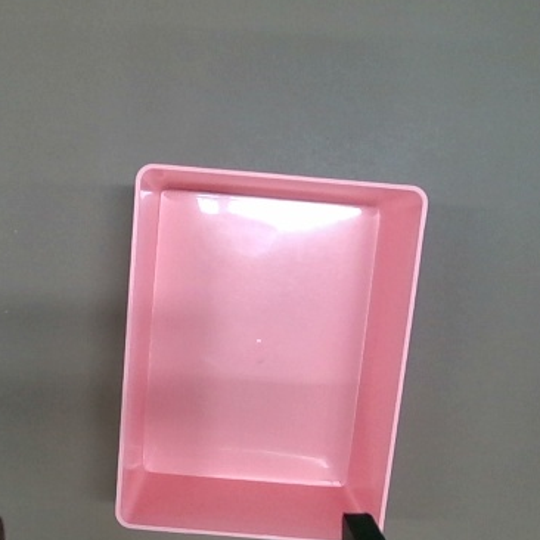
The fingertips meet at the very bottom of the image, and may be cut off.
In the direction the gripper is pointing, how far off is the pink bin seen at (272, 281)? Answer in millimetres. 422
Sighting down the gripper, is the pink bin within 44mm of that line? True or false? False.
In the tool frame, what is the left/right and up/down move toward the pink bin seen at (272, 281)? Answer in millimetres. 76 right / 47 up
